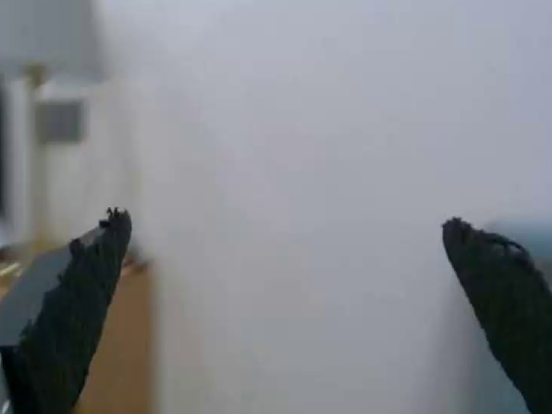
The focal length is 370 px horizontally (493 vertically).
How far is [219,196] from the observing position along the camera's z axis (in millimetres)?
1008

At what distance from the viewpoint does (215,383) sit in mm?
1038

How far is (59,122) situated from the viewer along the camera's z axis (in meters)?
1.071

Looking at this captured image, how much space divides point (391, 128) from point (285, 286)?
1.324 feet

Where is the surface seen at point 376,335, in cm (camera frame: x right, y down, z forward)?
(25.9, 25.1, 96.6)

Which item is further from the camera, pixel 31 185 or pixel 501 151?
pixel 31 185

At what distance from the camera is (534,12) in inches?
33.98

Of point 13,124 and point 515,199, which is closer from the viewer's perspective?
point 515,199

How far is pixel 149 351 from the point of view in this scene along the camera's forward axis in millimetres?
1037

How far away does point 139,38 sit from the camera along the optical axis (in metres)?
1.014

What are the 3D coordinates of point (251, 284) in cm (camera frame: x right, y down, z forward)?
(-6.8, 16.0, 100.8)

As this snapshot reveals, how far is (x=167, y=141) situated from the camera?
40.29 inches

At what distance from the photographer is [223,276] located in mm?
1018

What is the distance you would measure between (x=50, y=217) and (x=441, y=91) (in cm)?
112.3

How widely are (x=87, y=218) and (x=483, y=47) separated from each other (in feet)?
3.603

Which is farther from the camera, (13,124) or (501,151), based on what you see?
(13,124)

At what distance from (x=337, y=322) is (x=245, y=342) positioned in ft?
0.842

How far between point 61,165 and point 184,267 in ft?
1.481

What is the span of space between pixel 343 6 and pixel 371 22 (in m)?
0.074

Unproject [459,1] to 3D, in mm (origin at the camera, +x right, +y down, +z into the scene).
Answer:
(418, -353, 884)

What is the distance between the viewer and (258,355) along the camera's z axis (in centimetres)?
101.6
